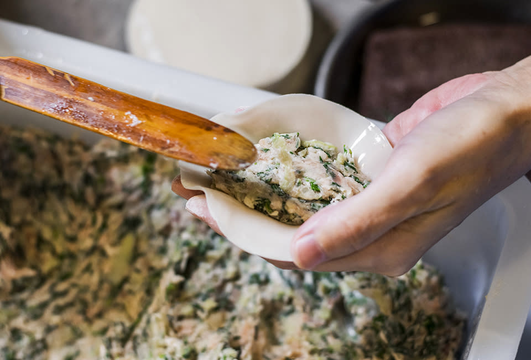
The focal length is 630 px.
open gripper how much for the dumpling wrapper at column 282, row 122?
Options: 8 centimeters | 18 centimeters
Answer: 8 centimeters
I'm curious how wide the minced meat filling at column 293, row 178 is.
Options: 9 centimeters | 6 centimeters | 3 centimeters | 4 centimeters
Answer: 4 centimeters
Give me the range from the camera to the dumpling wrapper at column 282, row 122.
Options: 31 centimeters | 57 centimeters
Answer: 31 centimeters
